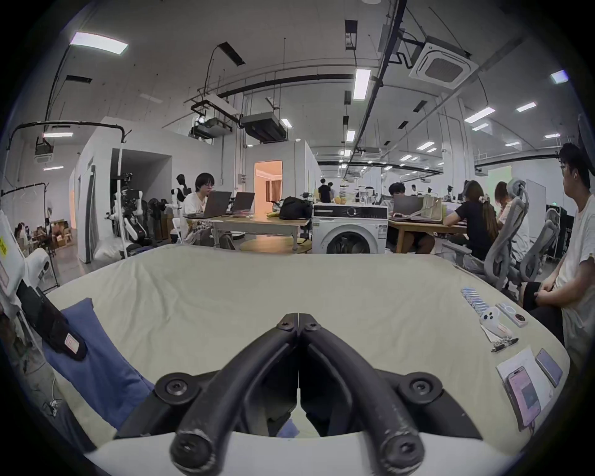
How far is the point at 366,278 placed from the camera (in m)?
0.67

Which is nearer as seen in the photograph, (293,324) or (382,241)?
(293,324)

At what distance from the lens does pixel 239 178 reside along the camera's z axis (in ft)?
19.21

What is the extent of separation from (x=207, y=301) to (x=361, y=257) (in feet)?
2.60

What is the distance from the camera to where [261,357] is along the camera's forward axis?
65 millimetres

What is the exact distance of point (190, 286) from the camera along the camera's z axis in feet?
1.84

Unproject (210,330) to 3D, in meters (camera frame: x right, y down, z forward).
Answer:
(-0.211, 0.225, 0.359)

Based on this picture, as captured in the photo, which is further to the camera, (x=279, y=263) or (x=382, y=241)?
(x=382, y=241)

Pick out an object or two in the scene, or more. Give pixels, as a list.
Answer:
- shirt (97,359)
- person (577,257)

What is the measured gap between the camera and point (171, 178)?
3.90 metres

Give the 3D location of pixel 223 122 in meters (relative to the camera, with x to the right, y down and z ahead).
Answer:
(-2.402, -3.772, 4.604)

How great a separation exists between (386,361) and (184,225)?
2006mm

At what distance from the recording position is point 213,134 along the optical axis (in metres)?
4.93

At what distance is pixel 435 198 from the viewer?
110.8 cm

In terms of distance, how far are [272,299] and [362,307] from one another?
275mm

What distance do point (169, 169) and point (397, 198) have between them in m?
5.35

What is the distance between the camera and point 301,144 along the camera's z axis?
18.632ft
